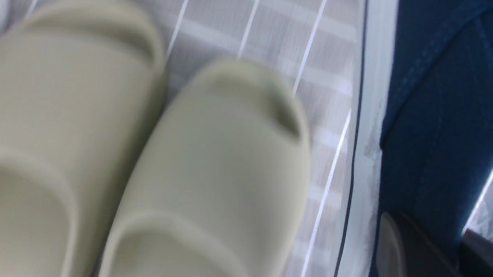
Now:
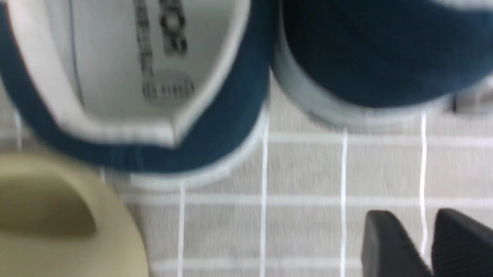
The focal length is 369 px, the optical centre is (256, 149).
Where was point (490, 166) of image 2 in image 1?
out of view
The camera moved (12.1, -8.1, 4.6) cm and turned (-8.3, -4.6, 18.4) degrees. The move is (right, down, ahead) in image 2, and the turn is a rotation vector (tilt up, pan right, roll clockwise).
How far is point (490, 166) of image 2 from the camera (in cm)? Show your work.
Same point in image 1: out of view, so can't triangulate
Depth ≈ 20.4 cm
